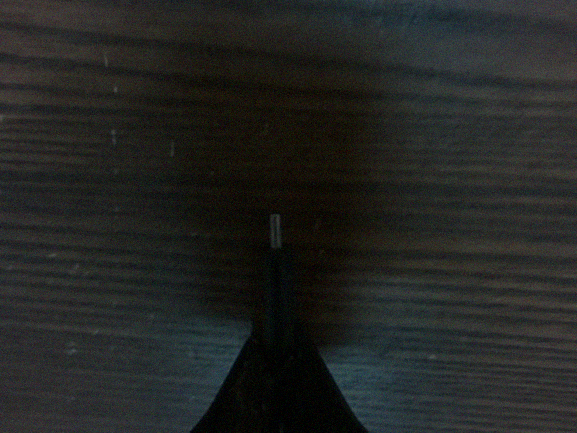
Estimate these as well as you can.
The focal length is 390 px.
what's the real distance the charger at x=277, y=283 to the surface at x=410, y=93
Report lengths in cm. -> Around 4.9 centimeters
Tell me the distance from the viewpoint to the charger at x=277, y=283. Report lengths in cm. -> Around 8.8 centimeters
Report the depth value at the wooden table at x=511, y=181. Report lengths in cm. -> Around 8.4 centimeters
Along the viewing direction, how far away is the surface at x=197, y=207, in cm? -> Around 8.8 centimeters
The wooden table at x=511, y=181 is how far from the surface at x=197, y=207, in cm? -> Around 6.9 centimeters
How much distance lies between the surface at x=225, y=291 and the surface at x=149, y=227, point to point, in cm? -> Around 2.3 centimeters
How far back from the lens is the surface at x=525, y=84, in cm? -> Around 7.8 centimeters
